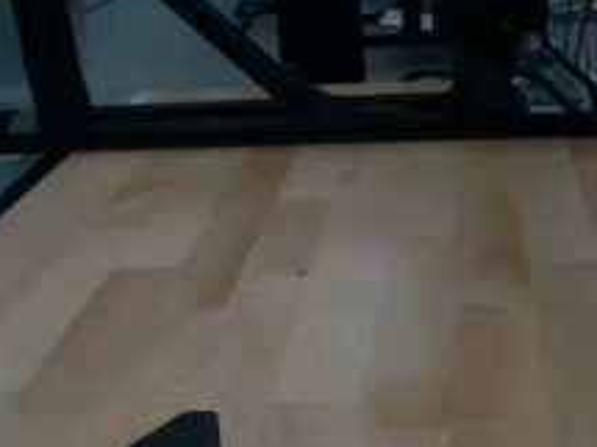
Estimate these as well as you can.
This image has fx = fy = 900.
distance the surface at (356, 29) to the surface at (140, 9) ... 36.6 centimetres
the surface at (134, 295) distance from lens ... 54.6 centimetres
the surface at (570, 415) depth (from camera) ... 40.0 centimetres
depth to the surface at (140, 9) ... 85.1 centimetres
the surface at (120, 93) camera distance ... 90.1 centimetres
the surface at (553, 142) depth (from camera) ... 73.8 centimetres
